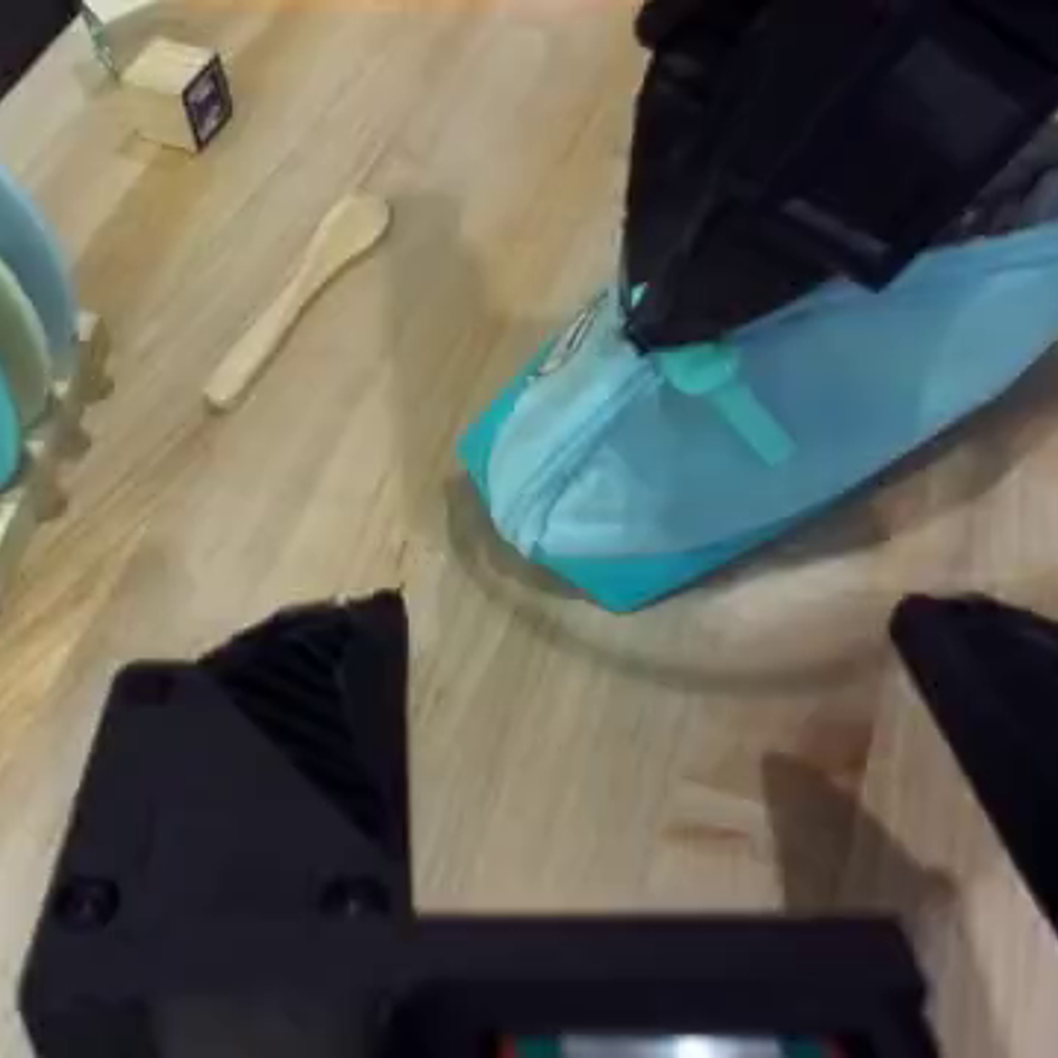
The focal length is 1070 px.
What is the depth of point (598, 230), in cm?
40.6
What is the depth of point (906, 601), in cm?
19.0
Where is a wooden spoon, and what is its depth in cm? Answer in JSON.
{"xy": [351, 230], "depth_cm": 41.1}
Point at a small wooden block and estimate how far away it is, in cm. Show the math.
Position in the image: (174, 89)
Endpoints: (121, 80), (229, 108)
Apparent span = √((229 - 121)² + (108 - 80)²) = 112 px
True span ≈ 4.4 cm
Depth = focal length × true span / apparent span = 1070 × 4.4 / 112 = 42.0 cm
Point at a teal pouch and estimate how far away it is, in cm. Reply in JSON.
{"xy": [659, 456], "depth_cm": 27.7}
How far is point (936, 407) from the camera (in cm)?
30.1
